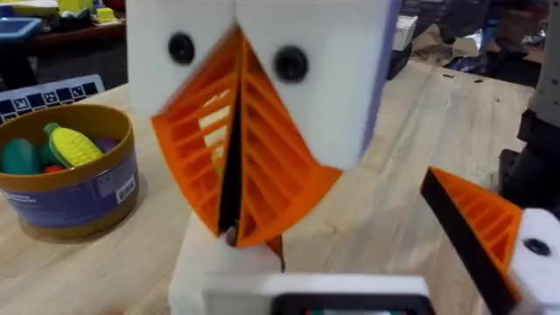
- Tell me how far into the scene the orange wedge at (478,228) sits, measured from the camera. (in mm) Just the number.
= 144
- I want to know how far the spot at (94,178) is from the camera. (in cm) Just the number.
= 30.5
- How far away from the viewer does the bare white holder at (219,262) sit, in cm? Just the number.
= 12.1
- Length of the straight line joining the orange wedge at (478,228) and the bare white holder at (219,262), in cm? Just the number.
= 11.5
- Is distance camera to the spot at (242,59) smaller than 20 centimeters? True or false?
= True.
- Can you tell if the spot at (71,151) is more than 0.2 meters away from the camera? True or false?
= True.
